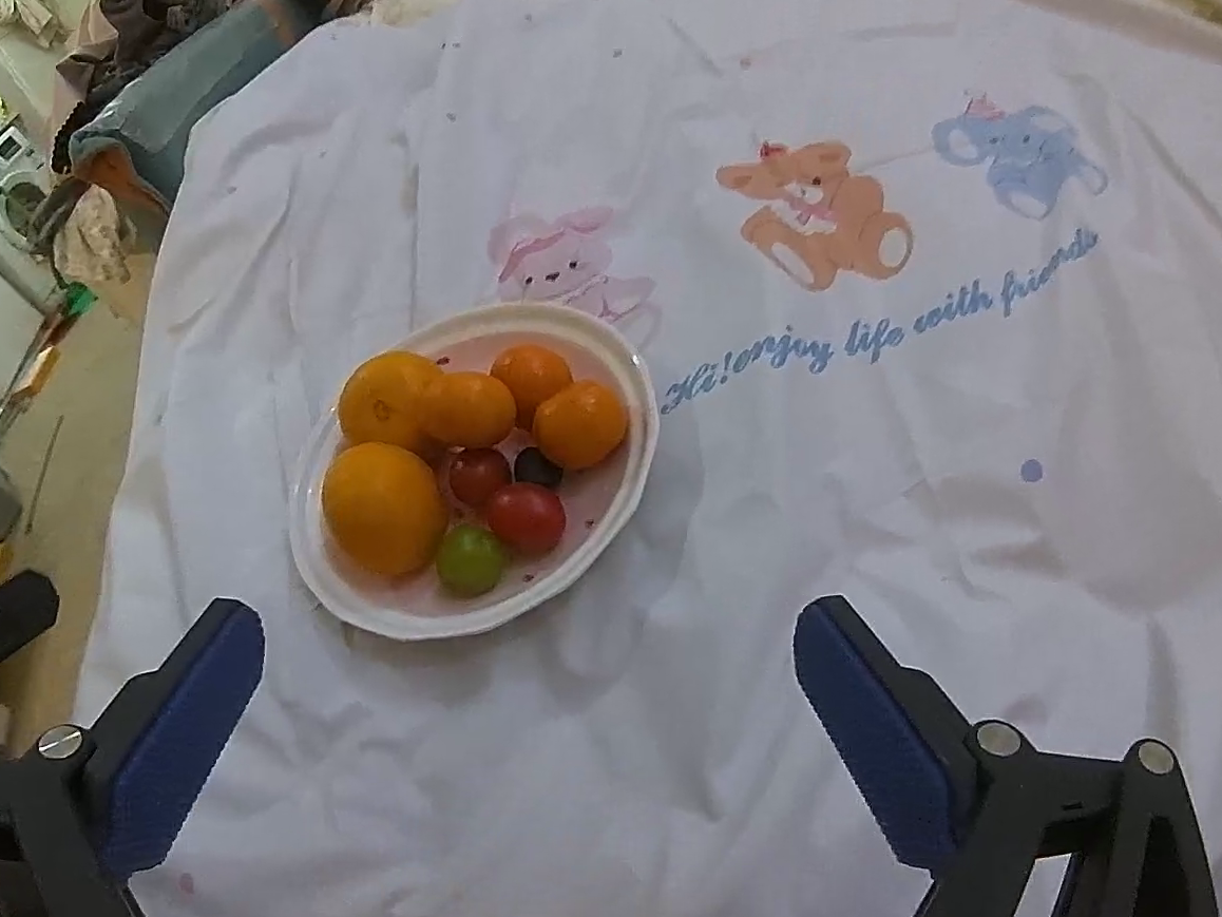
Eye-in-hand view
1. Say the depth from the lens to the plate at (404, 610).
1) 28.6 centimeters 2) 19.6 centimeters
1
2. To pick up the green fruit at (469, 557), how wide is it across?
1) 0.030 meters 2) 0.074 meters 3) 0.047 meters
1
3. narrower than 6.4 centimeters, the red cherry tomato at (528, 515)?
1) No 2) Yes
2
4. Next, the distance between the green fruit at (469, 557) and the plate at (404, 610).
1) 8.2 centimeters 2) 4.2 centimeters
2
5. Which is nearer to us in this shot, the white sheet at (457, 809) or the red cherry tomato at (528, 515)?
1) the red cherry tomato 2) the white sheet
2
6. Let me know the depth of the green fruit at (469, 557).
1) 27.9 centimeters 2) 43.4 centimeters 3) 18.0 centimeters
1
